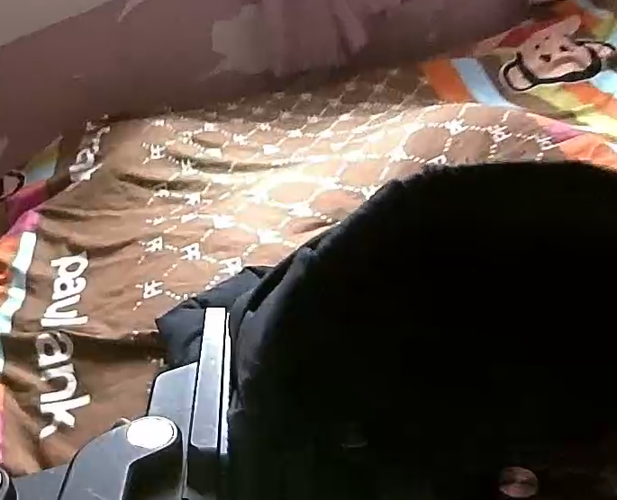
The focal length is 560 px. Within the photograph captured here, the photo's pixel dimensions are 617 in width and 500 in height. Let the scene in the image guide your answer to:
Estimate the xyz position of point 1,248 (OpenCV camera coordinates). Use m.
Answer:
(-0.513, 0.009, 0.828)

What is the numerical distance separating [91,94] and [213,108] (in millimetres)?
328

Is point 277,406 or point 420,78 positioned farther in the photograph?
point 420,78

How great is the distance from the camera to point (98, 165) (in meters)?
0.958

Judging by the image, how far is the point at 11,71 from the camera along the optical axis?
1.147 m

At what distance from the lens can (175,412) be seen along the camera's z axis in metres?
0.090

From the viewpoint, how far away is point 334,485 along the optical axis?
8.0 cm

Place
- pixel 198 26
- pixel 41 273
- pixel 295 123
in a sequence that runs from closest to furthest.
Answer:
1. pixel 41 273
2. pixel 295 123
3. pixel 198 26

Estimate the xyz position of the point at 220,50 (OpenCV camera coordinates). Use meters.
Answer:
(-0.208, -0.479, 1.255)

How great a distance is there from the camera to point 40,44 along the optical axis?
1.135m

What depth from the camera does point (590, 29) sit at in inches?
47.18

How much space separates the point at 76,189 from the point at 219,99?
1.665ft

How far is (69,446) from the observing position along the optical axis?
0.533m

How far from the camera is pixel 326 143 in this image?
953 mm

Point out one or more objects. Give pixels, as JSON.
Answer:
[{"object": "large black garment", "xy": [503, 275]}]

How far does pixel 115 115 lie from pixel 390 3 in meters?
0.697

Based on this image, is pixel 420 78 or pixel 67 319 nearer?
pixel 67 319

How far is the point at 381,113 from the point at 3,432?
2.776 feet
